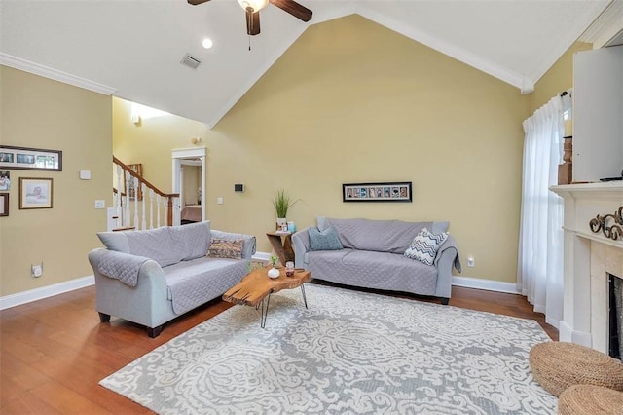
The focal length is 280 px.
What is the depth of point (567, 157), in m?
2.082
